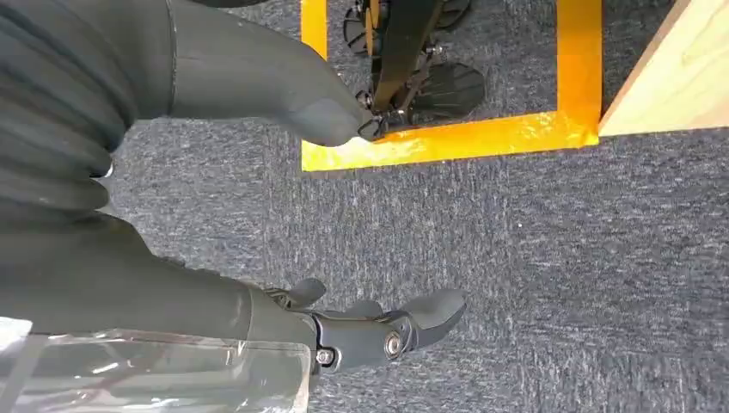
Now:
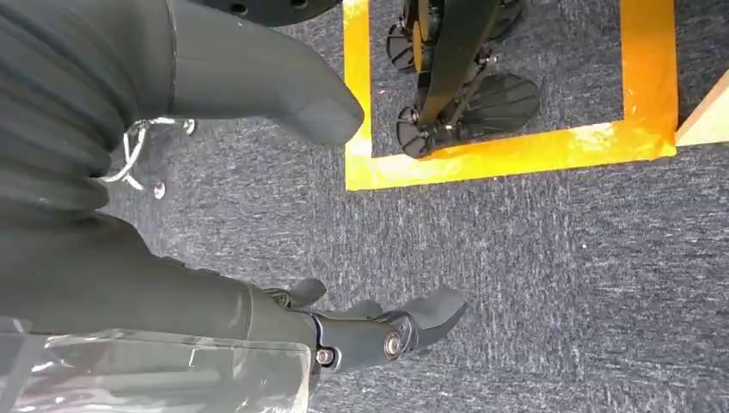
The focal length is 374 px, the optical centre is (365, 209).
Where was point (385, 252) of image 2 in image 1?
[340, 231]
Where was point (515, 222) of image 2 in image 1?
[460, 203]
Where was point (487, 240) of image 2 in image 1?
[435, 220]
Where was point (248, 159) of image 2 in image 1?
[202, 138]
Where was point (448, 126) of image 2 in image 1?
[400, 111]
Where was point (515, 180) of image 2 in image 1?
[461, 163]
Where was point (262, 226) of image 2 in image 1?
[218, 206]
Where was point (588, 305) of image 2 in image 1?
[521, 278]
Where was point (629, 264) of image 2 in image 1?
[557, 241]
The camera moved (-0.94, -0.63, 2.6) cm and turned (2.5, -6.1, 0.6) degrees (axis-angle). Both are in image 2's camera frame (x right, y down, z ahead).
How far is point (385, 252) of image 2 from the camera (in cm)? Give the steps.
Match in image 1: (340, 231)
Lens distortion: small
Corrected for the turn = (340, 231) rotated by (-2.5, 6.1, -0.6) degrees = (380, 247)
Parallax in x = 380 - 385 = -5 px, too small to triangulate
Estimated depth ≈ 71.2 cm
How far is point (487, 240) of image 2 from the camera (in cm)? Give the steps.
Match in image 1: (435, 220)
Lens distortion: small
Corrected for the turn = (435, 220) rotated by (-2.5, 6.1, -0.6) degrees = (478, 236)
Parallax in x = 478 - 487 = -9 px, too small to triangulate
Estimated depth ≈ 62.0 cm
